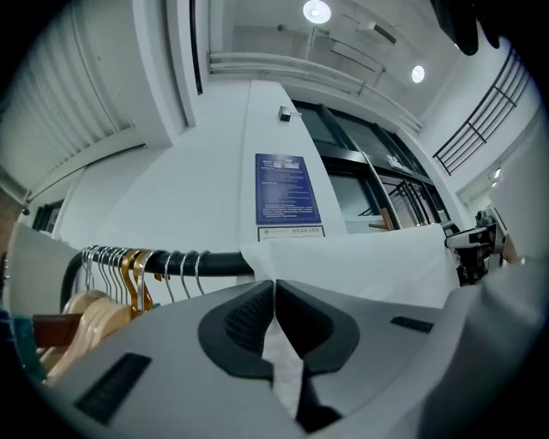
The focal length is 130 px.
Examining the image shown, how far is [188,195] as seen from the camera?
22.69 inches

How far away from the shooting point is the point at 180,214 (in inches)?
20.78

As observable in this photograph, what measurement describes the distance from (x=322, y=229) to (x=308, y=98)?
298.2cm

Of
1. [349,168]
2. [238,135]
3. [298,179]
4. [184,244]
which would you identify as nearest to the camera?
[184,244]

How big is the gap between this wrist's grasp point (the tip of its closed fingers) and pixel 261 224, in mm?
444

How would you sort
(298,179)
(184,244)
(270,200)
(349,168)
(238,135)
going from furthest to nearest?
(349,168), (238,135), (298,179), (270,200), (184,244)

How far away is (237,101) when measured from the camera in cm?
113.6

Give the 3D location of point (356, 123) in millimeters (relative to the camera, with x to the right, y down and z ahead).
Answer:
(2085, -2335, 2474)

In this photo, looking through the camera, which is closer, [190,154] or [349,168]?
[190,154]

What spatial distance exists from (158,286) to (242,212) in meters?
0.480

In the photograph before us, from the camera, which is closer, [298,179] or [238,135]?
[298,179]

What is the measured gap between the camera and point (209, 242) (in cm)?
49.3

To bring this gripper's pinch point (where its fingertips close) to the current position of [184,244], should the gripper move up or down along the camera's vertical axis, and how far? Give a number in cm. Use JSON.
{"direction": "down", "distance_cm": 6.2}

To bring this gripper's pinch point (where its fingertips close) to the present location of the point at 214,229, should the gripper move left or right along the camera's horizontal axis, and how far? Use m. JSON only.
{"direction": "left", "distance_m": 0.253}

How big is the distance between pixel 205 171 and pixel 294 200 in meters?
0.508

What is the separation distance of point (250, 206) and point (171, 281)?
18.00 inches

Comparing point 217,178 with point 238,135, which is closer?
point 217,178

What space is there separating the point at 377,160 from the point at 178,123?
90.80 inches

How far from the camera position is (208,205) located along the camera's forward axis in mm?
564

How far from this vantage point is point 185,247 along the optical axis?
470 millimetres

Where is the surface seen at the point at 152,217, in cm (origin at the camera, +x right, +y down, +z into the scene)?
(-58.6, 0.2, 50.2)

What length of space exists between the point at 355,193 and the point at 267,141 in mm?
1134

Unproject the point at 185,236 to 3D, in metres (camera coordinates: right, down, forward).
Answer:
(-0.367, 0.082, 0.490)

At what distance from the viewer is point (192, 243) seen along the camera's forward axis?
0.480 m

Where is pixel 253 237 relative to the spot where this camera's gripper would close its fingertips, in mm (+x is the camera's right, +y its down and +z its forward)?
(-85, 32, 411)

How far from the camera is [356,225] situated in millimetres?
1076

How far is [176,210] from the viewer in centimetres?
53.4
